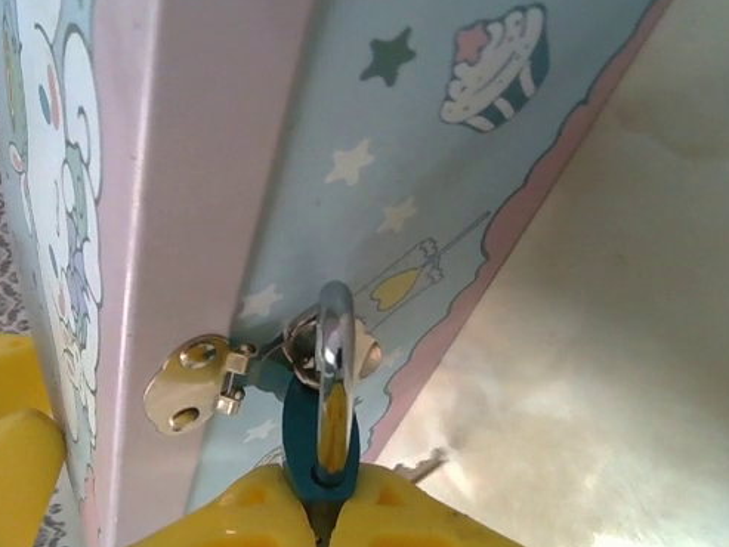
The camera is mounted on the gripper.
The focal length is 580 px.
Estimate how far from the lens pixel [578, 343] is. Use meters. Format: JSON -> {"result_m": 0.106}
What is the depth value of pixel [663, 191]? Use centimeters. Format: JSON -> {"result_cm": 9.0}
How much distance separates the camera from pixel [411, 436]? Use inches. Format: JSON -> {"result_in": 5.8}
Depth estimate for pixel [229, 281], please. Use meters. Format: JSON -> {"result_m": 0.074}
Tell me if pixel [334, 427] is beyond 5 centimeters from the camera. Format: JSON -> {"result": true}
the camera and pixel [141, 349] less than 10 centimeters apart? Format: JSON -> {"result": true}
